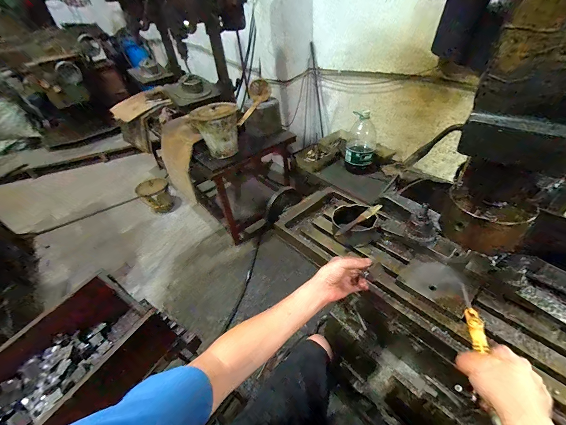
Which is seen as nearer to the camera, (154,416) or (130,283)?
(154,416)

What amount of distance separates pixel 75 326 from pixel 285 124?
2029 millimetres

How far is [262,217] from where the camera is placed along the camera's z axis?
194.5 cm

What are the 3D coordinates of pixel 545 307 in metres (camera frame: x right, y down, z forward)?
(0.463, 0.168, 0.461)

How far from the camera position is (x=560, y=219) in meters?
0.55

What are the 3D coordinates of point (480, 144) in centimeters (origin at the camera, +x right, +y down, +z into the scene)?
(30.3, -10.4, 40.0)

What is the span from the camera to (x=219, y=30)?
1.56 metres

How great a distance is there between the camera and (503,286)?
0.51 m

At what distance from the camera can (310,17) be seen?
6.053 feet

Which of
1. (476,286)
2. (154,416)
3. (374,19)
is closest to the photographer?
(154,416)

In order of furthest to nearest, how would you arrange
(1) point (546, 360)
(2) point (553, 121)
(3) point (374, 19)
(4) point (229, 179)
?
(4) point (229, 179) → (3) point (374, 19) → (1) point (546, 360) → (2) point (553, 121)

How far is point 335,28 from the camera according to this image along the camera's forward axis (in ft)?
5.92

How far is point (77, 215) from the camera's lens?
223.6 centimetres

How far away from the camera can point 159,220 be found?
216.1cm

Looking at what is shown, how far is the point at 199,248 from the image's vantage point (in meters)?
1.92

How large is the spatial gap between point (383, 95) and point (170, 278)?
6.126 feet

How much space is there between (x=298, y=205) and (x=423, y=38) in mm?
1316

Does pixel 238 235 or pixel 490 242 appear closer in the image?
pixel 490 242

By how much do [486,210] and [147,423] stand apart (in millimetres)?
520

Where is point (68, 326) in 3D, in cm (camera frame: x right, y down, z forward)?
(-53.3, 28.2, 64.7)

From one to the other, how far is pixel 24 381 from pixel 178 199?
1887mm

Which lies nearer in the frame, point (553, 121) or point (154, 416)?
point (154, 416)

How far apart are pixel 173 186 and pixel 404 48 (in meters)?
2.00
